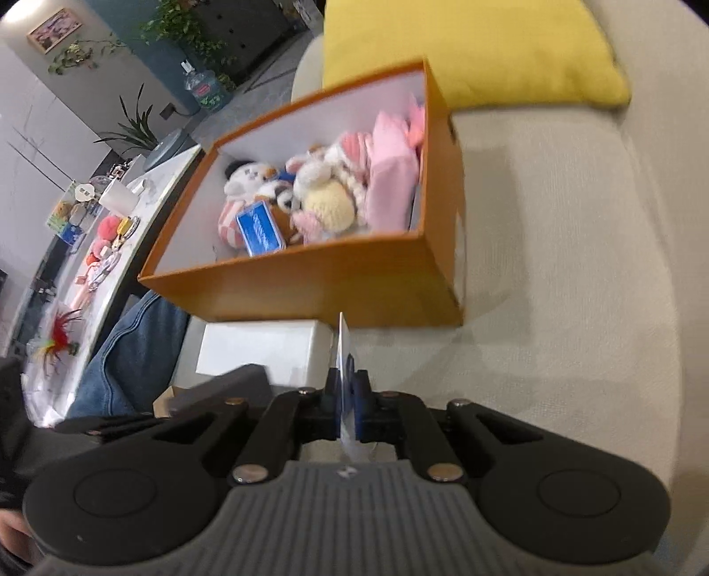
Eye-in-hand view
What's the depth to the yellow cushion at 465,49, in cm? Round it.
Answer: 30 cm
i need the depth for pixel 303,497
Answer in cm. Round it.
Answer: 5 cm
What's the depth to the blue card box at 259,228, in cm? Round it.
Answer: 33 cm
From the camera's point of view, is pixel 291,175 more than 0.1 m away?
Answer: yep
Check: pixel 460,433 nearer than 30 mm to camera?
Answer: nope
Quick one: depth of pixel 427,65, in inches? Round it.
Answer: 9 in
